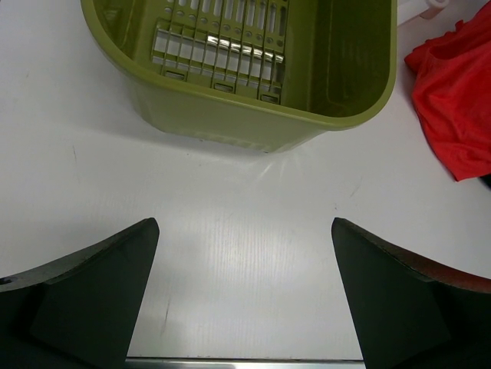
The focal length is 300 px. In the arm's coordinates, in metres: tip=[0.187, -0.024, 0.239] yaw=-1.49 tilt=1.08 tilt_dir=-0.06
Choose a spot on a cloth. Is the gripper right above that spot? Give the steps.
Cloth: at (453, 64)
Spot straight below the gripper: (199, 236)
Error right in the image ~ 0.340 m
Error up in the image ~ 0.238 m
Image right, in the arm's axes = (cos(yaw), sin(yaw)) = (cos(-1.49), sin(-1.49)) = (0.081, -0.997)
Image up, in the arm's axes = (-sin(yaw), cos(yaw)) = (0.997, 0.081)
Move = error right * image right + error up * image up = 0.340 * (0.081, -0.997) + 0.238 * (0.997, 0.081) = (0.265, -0.320) m
New position = tip + move = (0.187, -0.024) + (0.265, -0.320) = (0.452, -0.344) m
Distance to move = sqrt(0.265**2 + (-0.320)**2) = 0.415 m
Lined up (within 0.02 m)? 0.415 >= 0.02, so no
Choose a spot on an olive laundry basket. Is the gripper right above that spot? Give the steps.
Olive laundry basket: at (259, 74)
Spot straight below the gripper: (199, 236)
Error right in the image ~ 0.075 m
Error up in the image ~ 0.219 m
Image right, in the arm's axes = (cos(yaw), sin(yaw)) = (cos(-1.49), sin(-1.49)) = (0.081, -0.997)
Image up, in the arm's axes = (-sin(yaw), cos(yaw)) = (0.997, 0.081)
Move = error right * image right + error up * image up = 0.075 * (0.081, -0.997) + 0.219 * (0.997, 0.081) = (0.224, -0.057) m
New position = tip + move = (0.187, -0.024) + (0.224, -0.057) = (0.411, -0.081) m
Distance to move = sqrt(0.224**2 + (-0.057)**2) = 0.231 m
Lined up (within 0.02 m)? 0.231 >= 0.02, so no
